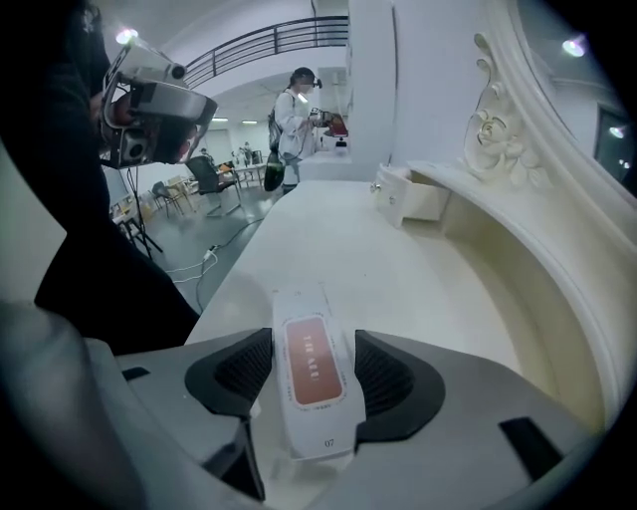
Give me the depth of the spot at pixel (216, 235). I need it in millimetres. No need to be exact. Approx. 1817 mm.
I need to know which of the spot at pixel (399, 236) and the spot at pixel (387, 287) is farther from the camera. The spot at pixel (399, 236).
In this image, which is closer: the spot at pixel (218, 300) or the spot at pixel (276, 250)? The spot at pixel (218, 300).
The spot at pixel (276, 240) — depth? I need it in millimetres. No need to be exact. Approx. 220 mm.
